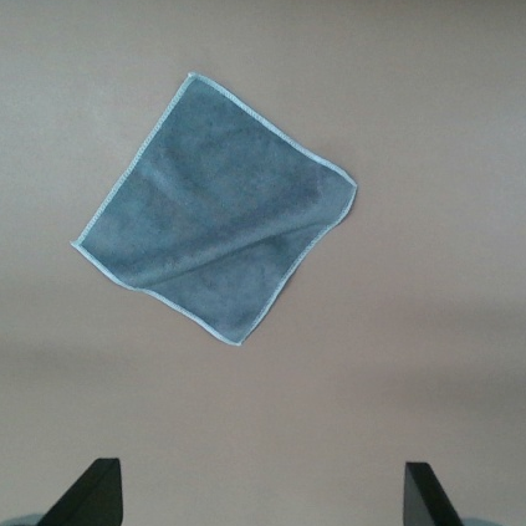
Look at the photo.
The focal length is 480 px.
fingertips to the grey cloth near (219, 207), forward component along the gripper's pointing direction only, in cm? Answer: About 38.7 centimeters along the axis.
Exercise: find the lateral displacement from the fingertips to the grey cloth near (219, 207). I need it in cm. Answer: Roughly 7.4 centimeters to the left.
